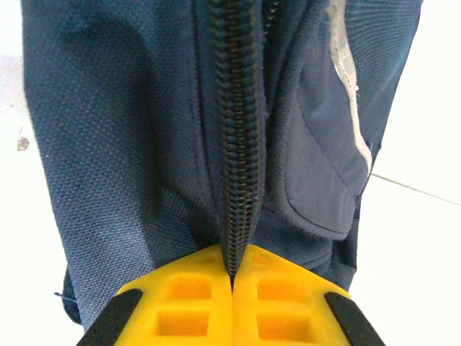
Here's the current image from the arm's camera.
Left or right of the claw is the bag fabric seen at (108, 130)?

left

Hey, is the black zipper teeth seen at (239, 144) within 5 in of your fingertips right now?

yes

